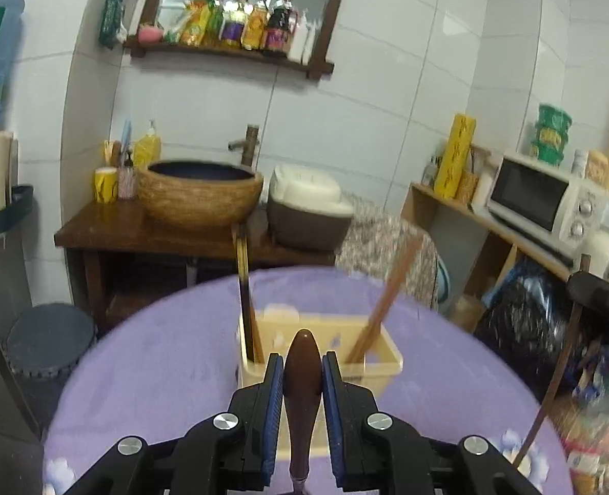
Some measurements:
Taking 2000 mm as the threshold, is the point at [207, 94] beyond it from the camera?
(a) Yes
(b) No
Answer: (b) No
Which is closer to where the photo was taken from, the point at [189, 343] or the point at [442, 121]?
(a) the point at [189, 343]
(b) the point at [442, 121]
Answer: (a) the point at [189, 343]
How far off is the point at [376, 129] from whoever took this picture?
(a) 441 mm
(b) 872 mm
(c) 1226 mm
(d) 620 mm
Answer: (c) 1226 mm
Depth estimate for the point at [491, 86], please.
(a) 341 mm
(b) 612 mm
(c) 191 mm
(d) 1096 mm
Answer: (d) 1096 mm
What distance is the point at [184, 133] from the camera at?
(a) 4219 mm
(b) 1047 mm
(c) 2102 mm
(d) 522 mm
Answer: (b) 1047 mm
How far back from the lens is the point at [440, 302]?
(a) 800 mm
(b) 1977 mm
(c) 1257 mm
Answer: (c) 1257 mm
